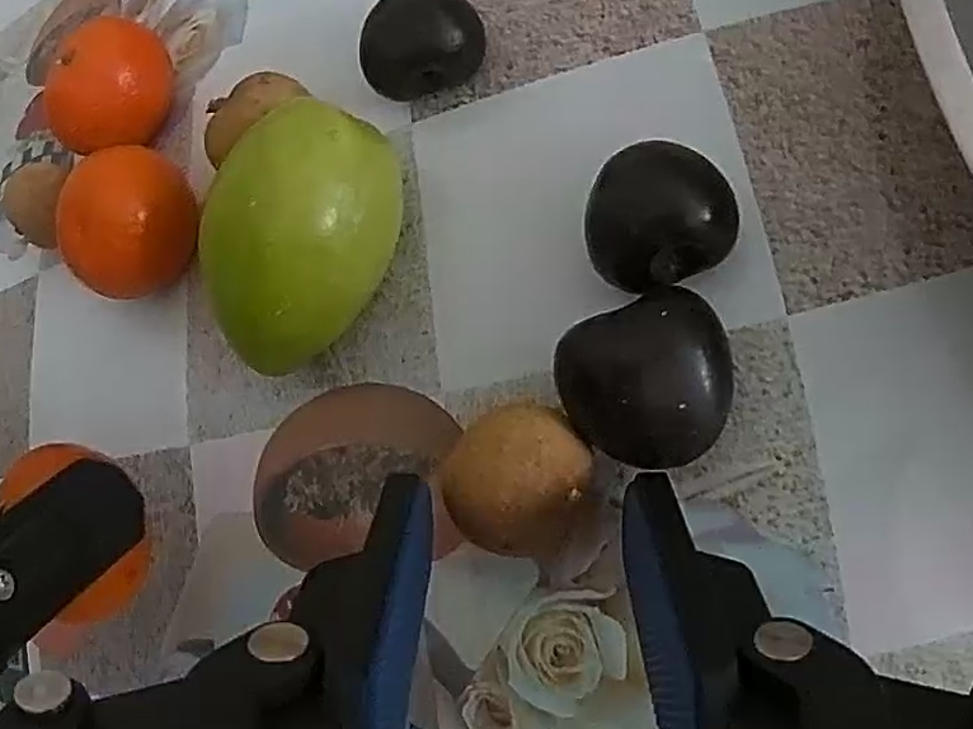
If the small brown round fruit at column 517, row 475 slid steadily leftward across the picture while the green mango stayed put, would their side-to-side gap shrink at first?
yes
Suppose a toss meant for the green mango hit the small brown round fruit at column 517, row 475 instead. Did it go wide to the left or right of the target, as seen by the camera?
right
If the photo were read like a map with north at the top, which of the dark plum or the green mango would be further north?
the green mango
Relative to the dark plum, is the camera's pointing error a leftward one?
yes
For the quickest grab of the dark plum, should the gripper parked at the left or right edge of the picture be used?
right
